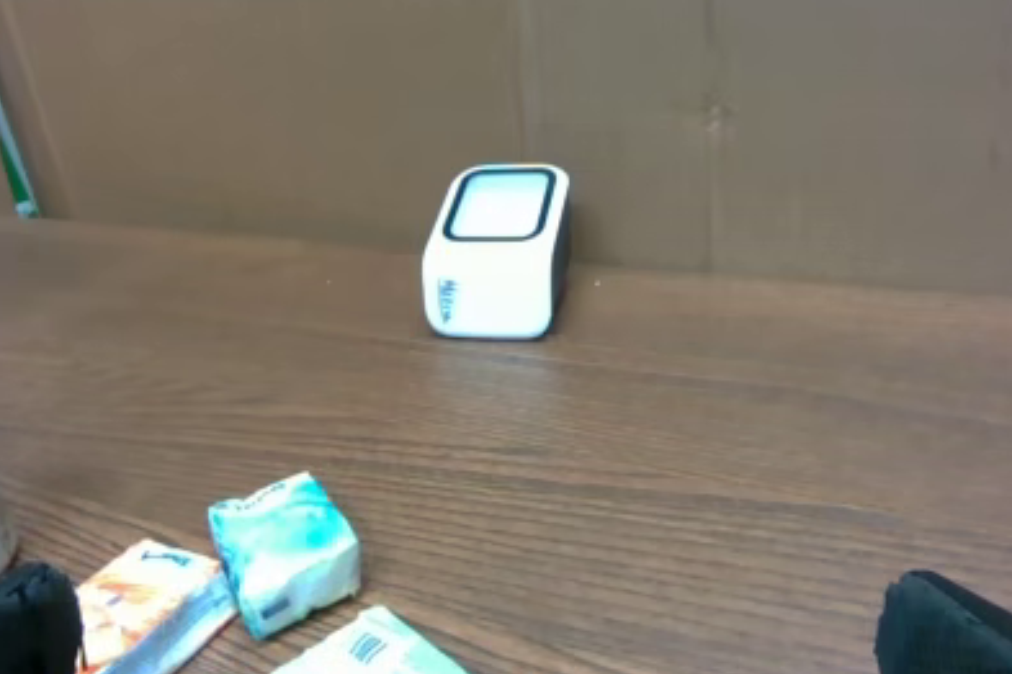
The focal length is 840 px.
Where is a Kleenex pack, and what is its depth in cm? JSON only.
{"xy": [289, 546], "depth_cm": 34.9}
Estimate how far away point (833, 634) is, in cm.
31.6
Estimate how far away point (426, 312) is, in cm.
62.4
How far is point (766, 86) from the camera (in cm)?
56.5
